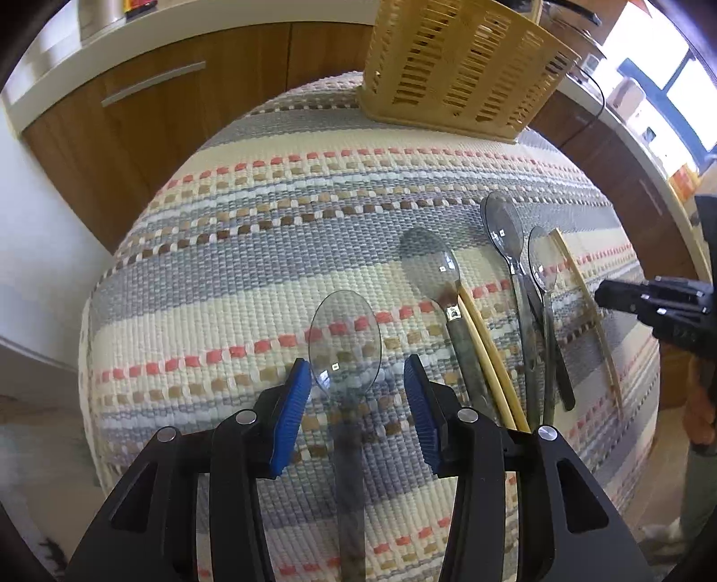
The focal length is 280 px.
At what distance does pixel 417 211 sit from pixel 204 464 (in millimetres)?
178

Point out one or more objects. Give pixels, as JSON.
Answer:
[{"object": "clear plastic spoon", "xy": [345, 349]}, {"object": "slotted yellow plastic basket", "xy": [457, 67]}]

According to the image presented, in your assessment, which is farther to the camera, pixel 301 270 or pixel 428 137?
pixel 428 137

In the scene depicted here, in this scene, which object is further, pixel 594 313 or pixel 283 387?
pixel 594 313

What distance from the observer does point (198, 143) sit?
0.30m

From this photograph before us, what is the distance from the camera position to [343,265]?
0.498ft

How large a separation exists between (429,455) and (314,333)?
0.268 ft

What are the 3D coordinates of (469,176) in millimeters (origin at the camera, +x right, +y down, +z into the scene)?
(93, -101, 202)

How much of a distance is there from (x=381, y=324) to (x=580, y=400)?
175 millimetres

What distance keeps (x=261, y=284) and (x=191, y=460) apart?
9.7cm

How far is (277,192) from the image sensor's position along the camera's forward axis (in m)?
0.16

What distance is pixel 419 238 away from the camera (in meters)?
0.17

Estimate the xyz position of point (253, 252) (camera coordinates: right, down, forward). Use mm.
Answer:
(-58, -25, 145)

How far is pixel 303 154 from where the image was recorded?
0.580ft

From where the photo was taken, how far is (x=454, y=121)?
211 mm

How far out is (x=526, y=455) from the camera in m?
0.06

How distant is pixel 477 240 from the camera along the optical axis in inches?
7.00

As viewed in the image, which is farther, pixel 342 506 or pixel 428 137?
pixel 428 137
